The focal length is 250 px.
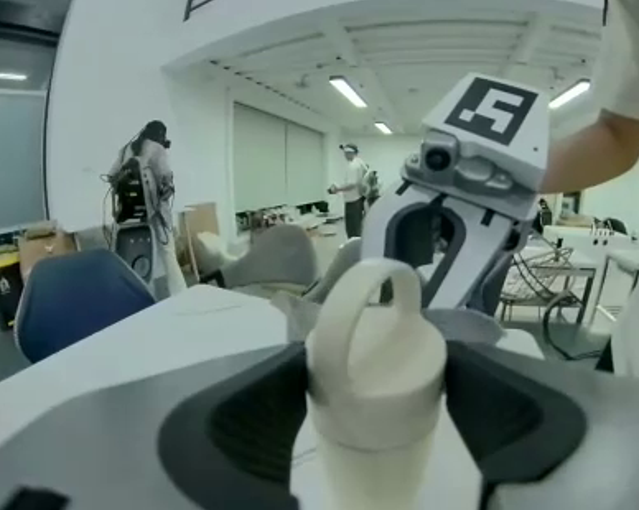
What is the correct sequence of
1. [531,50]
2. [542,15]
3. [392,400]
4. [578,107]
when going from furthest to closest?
[578,107], [531,50], [542,15], [392,400]

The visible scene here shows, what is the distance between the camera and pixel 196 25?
189.0cm

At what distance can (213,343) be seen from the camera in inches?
15.34

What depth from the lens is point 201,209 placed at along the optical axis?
10.118 ft

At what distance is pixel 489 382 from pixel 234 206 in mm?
4062

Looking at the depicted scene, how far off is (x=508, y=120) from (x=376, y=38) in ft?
9.71

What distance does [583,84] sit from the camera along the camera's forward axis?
4.443 ft

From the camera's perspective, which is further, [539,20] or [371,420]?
[539,20]

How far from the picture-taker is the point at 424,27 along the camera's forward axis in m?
1.67

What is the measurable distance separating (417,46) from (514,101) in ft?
10.10

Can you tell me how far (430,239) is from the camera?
18.3 cm

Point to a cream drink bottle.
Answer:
(373, 369)

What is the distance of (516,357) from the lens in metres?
0.06

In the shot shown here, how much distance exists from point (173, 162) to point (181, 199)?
0.46 m

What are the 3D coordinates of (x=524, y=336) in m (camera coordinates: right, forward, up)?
(0.307, 0.296, -0.139)

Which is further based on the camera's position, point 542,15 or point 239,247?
point 239,247

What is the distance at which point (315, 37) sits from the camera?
208.7cm

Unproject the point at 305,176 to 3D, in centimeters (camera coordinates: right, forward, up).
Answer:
(-34.7, 537.6, 171.7)
